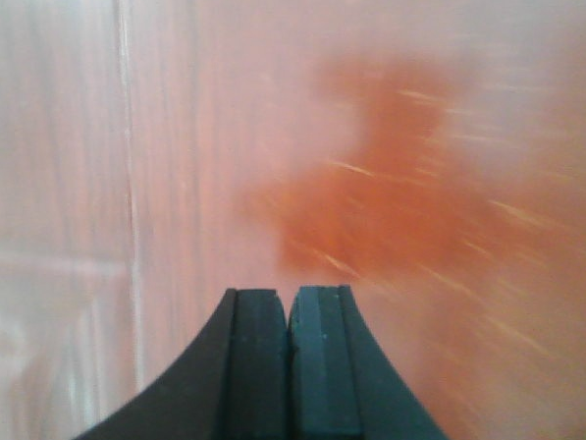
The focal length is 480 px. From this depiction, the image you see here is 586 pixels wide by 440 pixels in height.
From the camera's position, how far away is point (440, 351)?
8.20 inches

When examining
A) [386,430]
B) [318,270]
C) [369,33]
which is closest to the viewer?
[386,430]

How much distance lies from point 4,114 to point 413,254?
170 millimetres

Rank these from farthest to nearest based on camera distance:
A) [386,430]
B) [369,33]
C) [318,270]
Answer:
[318,270] > [369,33] > [386,430]

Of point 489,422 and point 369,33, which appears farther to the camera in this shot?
point 489,422

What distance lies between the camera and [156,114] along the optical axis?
18.5 cm

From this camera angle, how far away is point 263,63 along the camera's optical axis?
0.580 ft

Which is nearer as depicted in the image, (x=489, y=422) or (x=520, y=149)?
(x=520, y=149)

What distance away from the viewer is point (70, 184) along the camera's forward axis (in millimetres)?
195

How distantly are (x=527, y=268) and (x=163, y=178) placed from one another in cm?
14.9

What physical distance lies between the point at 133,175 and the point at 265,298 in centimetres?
11.4

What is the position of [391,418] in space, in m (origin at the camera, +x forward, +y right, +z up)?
(0.071, 0.014, -0.028)

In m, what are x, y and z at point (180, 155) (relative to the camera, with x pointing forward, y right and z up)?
(0.191, -0.045, 0.026)

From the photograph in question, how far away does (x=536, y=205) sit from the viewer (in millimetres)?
188

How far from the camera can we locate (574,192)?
0.608 feet

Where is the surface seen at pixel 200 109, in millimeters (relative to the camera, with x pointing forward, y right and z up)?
(184, -35, 42)

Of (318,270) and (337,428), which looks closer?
(337,428)

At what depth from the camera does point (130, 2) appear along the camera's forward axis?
6.75 inches

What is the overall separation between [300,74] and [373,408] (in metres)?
0.133

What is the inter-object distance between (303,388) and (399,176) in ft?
0.411

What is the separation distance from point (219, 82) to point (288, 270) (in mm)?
81

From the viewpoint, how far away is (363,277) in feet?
0.664

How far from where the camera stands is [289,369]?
0.083 meters
